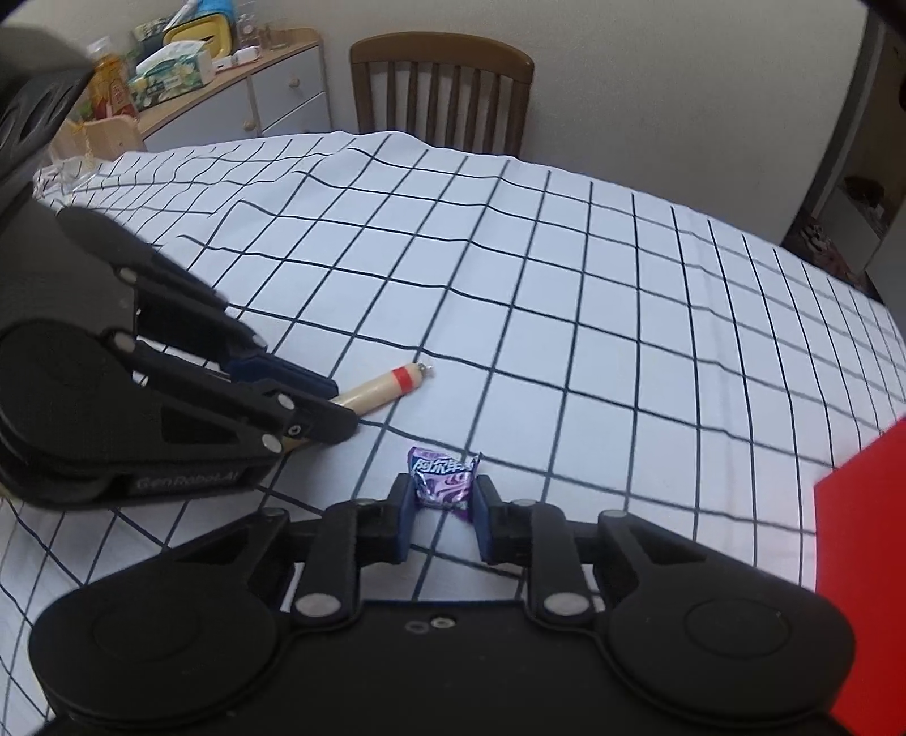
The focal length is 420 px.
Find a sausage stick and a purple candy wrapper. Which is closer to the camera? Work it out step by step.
Sausage stick: pixel (385, 389), depth ≈ 19.8 cm
Purple candy wrapper: pixel (443, 479), depth ≈ 16.6 cm
Compare the depths: 16.6 < 19.8
Answer: purple candy wrapper
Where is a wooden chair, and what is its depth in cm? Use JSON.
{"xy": [441, 51], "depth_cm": 71.9}
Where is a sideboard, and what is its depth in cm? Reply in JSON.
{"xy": [238, 97], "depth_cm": 59.4}
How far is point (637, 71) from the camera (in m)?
0.675
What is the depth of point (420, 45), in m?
0.719
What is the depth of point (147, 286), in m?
0.120
